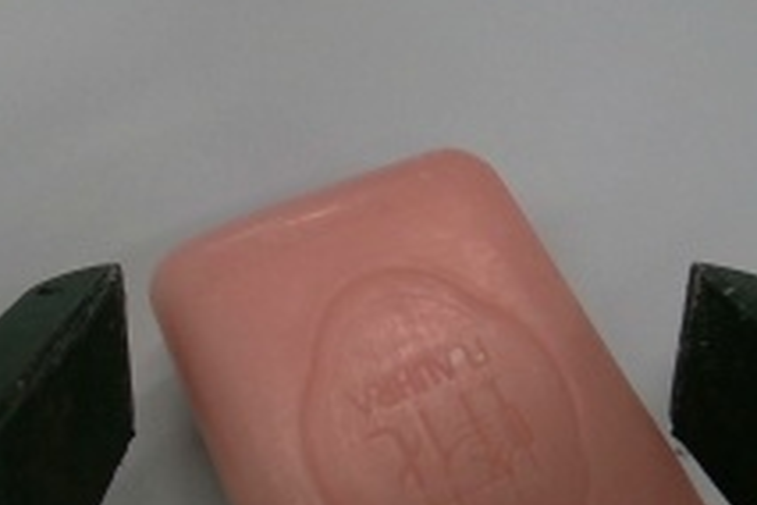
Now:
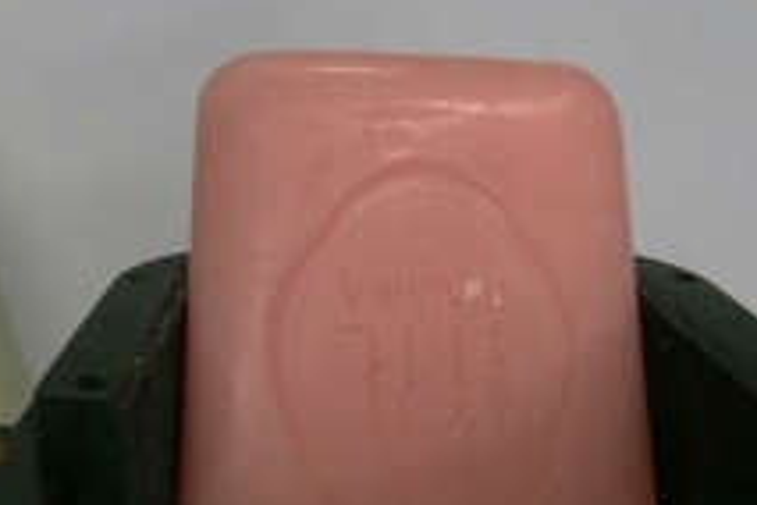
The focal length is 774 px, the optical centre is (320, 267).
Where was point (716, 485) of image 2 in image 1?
on the gripper
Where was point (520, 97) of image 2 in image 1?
moved
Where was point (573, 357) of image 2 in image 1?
moved
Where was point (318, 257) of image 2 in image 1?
moved
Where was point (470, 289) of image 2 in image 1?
moved
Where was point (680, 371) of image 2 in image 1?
on the gripper
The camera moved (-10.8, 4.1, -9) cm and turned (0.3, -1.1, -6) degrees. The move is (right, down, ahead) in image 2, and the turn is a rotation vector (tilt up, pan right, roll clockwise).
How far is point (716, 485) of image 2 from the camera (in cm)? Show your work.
Match in image 1: it moves with the camera, so can't triangulate
Depth by eye ≈ 7.5 cm
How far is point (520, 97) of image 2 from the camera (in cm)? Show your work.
Match in image 1: it moved, so can't triangulate
Depth by eye ≈ 8.7 cm
